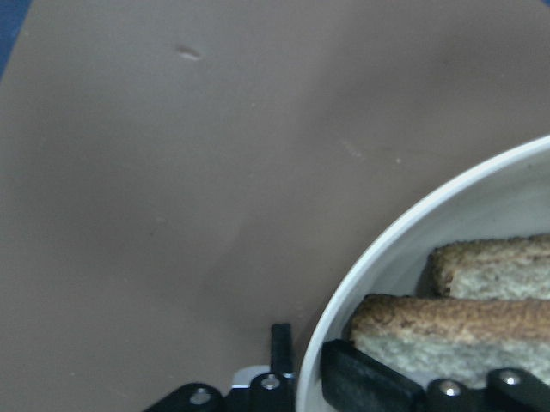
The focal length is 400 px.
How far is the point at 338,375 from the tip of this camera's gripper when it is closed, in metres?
0.040

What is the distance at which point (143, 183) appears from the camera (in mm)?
131

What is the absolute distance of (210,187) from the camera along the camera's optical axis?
133mm

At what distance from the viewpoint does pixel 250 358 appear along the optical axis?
6.07 inches

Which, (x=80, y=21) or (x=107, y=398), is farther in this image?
(x=107, y=398)

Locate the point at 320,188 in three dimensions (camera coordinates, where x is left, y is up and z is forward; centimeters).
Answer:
(-1.4, 0.7, 13.5)

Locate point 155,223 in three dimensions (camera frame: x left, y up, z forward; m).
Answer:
(0.042, -0.005, 0.136)

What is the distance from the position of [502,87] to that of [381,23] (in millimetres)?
45

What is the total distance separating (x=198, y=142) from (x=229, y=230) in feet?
0.105

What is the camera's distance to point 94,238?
13.6cm

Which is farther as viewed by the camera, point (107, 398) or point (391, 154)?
point (107, 398)

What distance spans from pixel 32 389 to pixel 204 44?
144mm

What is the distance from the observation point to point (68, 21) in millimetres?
116

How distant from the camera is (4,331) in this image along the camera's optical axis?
0.476 ft

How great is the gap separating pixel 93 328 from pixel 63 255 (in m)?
0.030

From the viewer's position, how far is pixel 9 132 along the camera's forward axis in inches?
4.89

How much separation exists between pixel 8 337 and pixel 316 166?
0.129m

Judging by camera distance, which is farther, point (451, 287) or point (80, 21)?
point (451, 287)

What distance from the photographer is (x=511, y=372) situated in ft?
0.379

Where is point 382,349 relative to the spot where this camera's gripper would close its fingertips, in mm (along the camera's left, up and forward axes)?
(-26, 6, -16)

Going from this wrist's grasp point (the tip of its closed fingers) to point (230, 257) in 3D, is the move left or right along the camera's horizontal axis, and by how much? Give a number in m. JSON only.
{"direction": "left", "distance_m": 0.029}

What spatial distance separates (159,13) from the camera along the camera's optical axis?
11.6 cm

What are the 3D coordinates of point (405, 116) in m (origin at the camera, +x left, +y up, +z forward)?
(-0.041, 0.030, 0.129)
